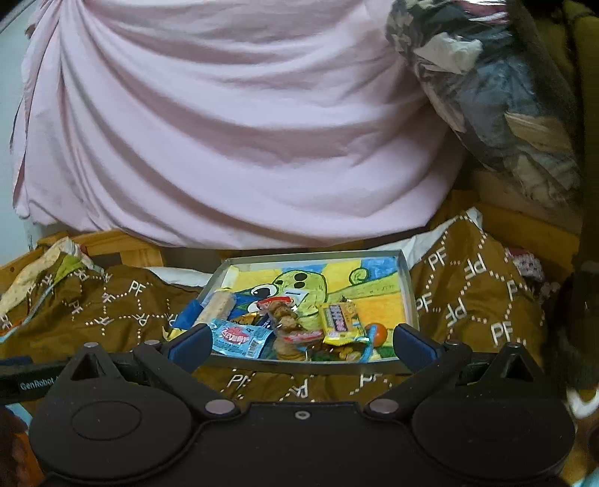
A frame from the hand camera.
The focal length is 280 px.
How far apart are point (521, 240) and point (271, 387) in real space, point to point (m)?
Approx. 0.472 m.
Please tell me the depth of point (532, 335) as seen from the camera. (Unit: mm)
Approx. 249 mm.
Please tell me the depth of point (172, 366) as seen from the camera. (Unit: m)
Approx. 0.072 m.
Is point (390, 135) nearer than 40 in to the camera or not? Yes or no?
Yes.
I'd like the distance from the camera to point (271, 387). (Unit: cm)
Approx. 33.1 cm.
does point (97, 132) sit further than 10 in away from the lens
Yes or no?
Yes.
